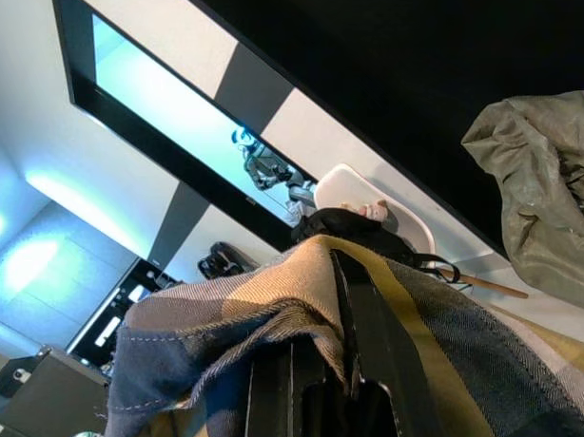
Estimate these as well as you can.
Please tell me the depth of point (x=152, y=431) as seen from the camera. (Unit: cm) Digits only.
11.5
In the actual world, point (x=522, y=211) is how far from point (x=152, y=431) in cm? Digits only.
103.3
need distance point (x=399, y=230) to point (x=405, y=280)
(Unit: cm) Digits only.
112.5
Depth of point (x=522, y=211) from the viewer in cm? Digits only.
94.2
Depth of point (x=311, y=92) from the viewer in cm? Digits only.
117.3
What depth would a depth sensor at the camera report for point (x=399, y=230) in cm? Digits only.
120.6
